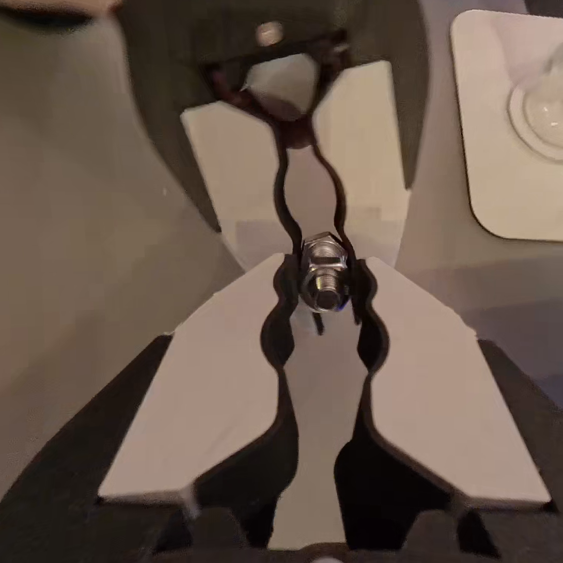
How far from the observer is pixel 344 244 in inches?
5.86

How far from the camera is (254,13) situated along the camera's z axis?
124 millimetres

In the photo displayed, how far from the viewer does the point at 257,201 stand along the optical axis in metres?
0.14

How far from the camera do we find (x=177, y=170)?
0.14 metres

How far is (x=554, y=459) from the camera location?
6.2 cm

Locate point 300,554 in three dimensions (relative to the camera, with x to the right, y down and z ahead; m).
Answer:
(0.003, 0.034, 0.051)

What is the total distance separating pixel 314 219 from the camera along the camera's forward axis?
316 mm

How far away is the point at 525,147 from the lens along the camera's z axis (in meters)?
0.34

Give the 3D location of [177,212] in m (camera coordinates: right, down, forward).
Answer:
(-0.073, -0.050, 0.315)

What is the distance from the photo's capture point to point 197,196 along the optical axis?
5.71 inches

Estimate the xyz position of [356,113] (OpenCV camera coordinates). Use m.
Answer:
(0.025, -0.053, 0.133)

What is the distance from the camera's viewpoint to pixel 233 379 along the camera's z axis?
0.08 metres
